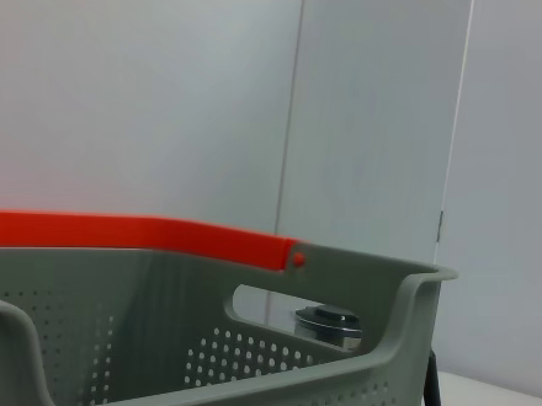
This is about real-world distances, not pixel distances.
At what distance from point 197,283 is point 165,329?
42 millimetres

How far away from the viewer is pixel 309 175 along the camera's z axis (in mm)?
735

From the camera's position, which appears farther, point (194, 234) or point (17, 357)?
point (194, 234)

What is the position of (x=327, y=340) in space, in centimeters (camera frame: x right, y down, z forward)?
(4.6, 11.4, 62.1)

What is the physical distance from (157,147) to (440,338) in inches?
22.44

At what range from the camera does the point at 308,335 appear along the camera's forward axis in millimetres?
632

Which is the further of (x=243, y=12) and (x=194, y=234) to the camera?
(x=243, y=12)

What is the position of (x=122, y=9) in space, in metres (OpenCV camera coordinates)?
(-0.105, -0.136, 0.533)

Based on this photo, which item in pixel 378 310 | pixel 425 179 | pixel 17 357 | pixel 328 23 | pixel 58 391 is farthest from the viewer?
pixel 425 179

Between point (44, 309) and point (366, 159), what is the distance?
42.9 cm

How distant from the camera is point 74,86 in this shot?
20.09 inches

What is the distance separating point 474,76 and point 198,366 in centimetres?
60.8

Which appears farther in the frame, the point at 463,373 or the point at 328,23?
the point at 463,373

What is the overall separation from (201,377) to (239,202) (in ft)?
0.60

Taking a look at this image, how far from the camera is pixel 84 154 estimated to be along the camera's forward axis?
52.3cm

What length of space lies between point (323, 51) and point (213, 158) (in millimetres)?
172

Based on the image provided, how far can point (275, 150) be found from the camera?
2.261ft

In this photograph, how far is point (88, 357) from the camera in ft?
1.70

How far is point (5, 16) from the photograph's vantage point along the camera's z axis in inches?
18.27

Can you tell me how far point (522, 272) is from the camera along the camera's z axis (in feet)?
3.08

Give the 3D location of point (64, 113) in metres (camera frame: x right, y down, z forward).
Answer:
(-0.140, -0.061, 0.507)

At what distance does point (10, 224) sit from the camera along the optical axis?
1.545 ft

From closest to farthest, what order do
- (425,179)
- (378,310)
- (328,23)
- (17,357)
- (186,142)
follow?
1. (17,357)
2. (378,310)
3. (186,142)
4. (328,23)
5. (425,179)
